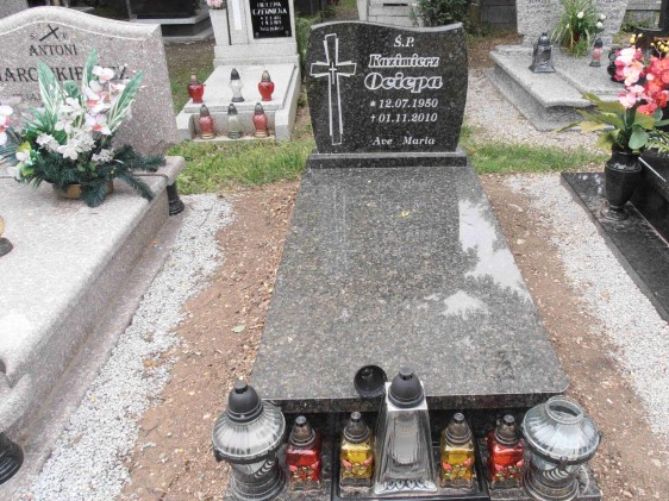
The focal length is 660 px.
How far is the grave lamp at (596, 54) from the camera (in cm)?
588.6
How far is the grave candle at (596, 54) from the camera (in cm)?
588.6
